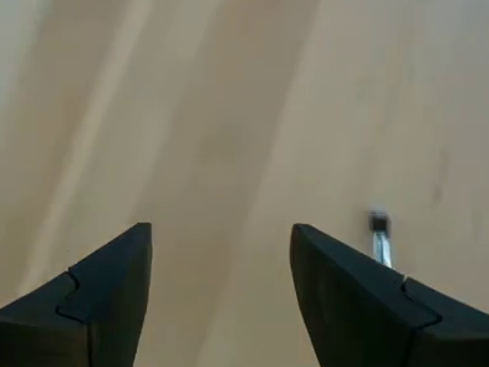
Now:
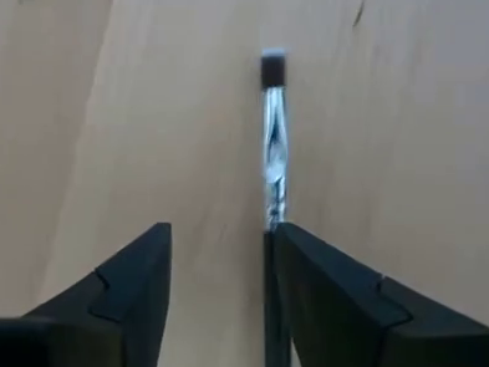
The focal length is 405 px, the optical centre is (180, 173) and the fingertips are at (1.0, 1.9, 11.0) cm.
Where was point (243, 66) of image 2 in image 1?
[356, 216]
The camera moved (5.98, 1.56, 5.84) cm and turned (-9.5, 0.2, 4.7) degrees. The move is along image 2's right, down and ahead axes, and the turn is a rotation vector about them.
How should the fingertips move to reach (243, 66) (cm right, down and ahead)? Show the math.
Match in image 1: (356, 216)
Lens distortion: small
Corrected for the turn = (356, 216) rotated by (9.5, -0.2, -4.7) degrees = (354, 134)
Disparity in x = 354 - 243 = 111 px
Pixels from centre = 354 - 180 = 174 px
Depth = (focal length * move right - pixels from centre * move ahead) / disparity = (405 * 5.98 - 174 * 5.84) / 111 = (2421.9 - 1016.16) / 111 = 1405.74 / 111 = 12.7 cm
Right of the camera = (x - centre x) * depth / focal length = (243 - 180) * 12.7 / 405 = 2.0 cm
Down from the camera = (y - centre y) * depth / focal length = (66 - 173) * 12.7 / 405 = -3.4 cm
From the fingertips = (right, down, depth) - fingertips = (2.0, -3.4, 12.7) - (1.0, 1.9, 11.0) = (1.0, -5.3, 1.7) cm
Between the fingers? no
